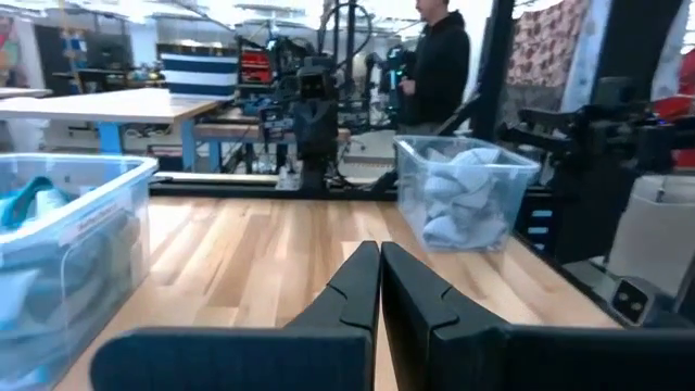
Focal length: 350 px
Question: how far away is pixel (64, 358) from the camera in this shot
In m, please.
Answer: 0.308

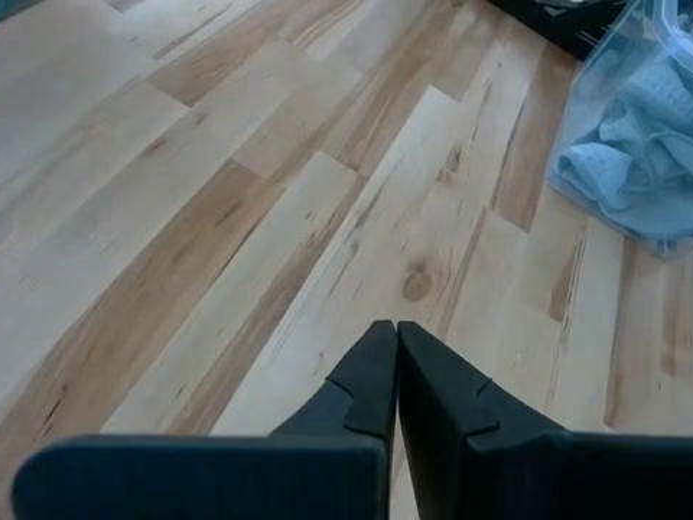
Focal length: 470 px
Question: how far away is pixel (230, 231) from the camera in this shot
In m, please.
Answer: 0.293

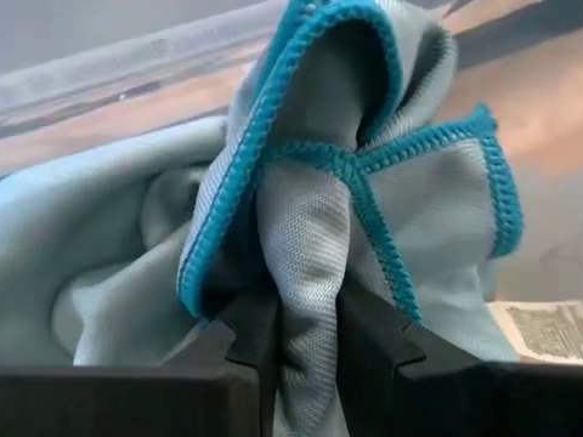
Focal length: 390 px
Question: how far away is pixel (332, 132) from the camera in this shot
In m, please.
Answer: 0.095

